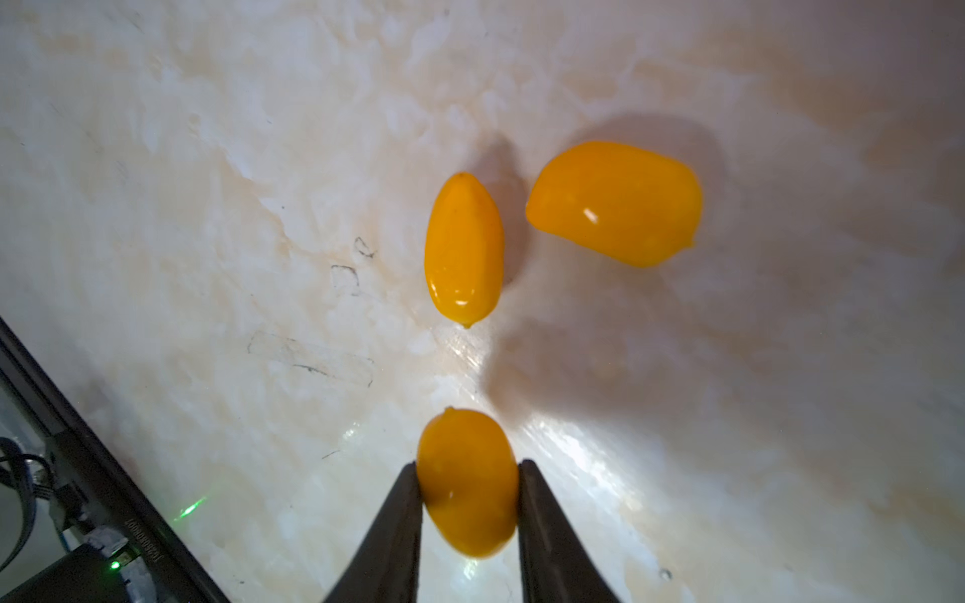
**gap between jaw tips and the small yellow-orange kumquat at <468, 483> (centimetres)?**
1.3 centimetres

